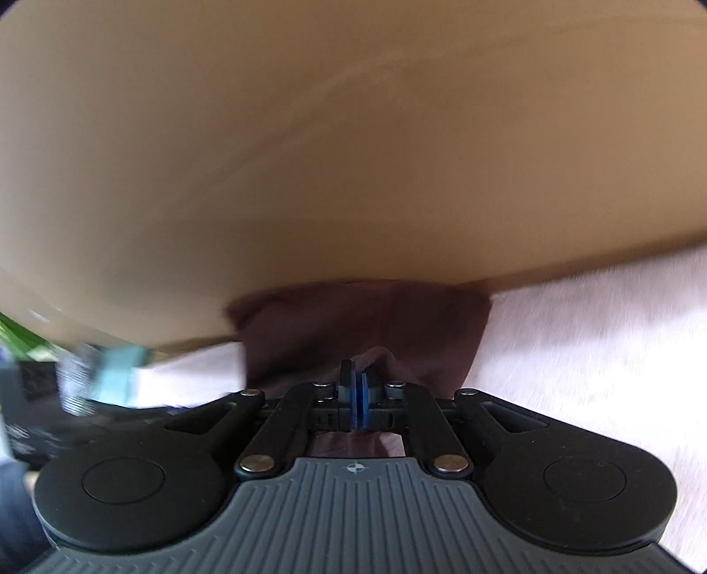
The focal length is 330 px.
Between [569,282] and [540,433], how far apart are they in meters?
0.146

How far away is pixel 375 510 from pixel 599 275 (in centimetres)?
19.1

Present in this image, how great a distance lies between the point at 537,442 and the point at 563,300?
0.141m

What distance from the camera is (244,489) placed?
48 millimetres

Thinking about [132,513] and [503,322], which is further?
[503,322]

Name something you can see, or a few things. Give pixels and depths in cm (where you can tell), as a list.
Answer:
- garment [354, 318]
- tan cardboard wall [354, 133]
- white cover [597, 345]: 14.3 cm

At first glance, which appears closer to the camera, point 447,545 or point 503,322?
point 447,545

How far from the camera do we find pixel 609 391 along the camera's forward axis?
0.418 ft

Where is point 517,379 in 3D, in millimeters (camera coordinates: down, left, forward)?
(49, -92, 161)

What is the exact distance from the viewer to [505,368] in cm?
16.9

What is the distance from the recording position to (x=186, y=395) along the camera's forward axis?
31.5cm

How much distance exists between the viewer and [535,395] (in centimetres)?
15.2

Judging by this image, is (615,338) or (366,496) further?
(615,338)

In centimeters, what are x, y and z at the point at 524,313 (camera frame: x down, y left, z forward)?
(1.3, -10.3, 17.7)

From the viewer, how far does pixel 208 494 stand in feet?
0.147

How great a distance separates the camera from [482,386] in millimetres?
172

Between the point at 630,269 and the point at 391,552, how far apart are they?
8.11 inches

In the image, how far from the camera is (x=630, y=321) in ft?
0.445
